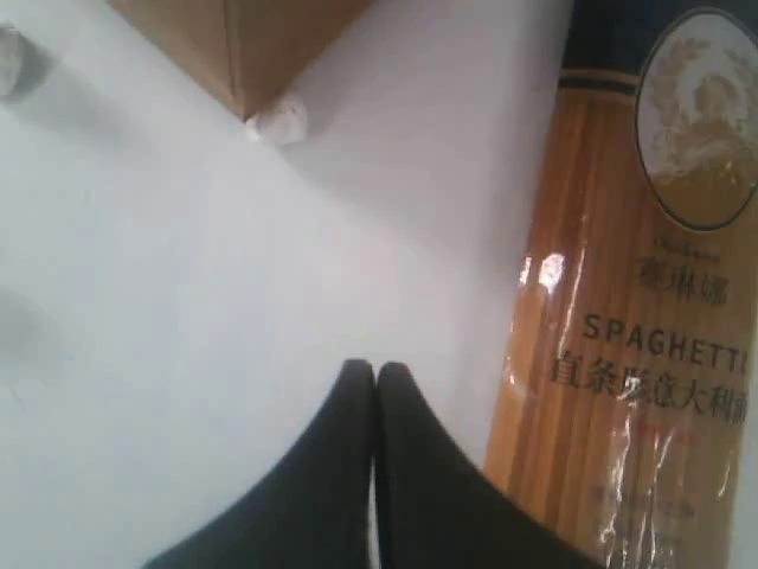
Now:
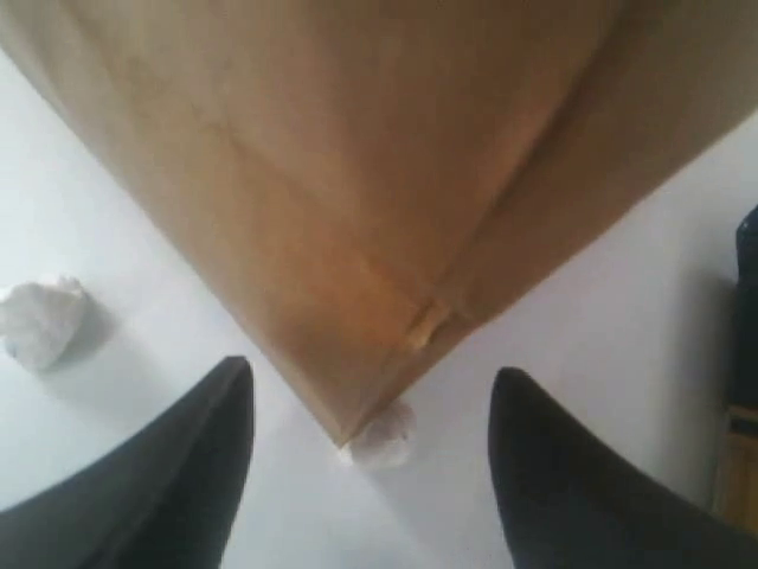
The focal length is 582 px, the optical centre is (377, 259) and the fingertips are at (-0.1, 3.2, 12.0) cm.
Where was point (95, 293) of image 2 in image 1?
[28, 31]
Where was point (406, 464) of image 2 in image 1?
[306, 138]
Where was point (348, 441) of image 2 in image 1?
[251, 118]
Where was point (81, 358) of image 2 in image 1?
[31, 85]
